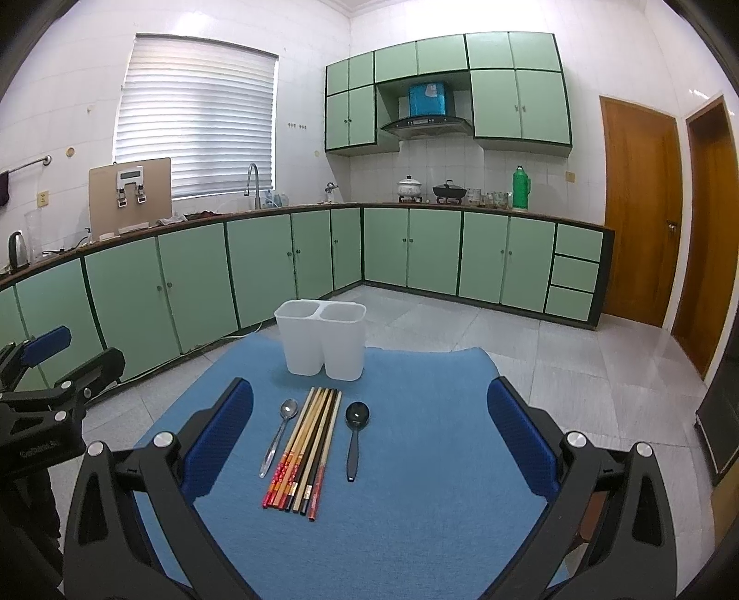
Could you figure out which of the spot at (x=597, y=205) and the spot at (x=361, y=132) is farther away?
The spot at (x=361, y=132)
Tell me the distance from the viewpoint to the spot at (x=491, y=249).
About 1.96 metres
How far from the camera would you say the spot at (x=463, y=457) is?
About 0.32 metres
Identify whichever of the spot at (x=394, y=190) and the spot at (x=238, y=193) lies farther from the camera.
The spot at (x=394, y=190)
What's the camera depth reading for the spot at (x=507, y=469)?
About 0.29 metres
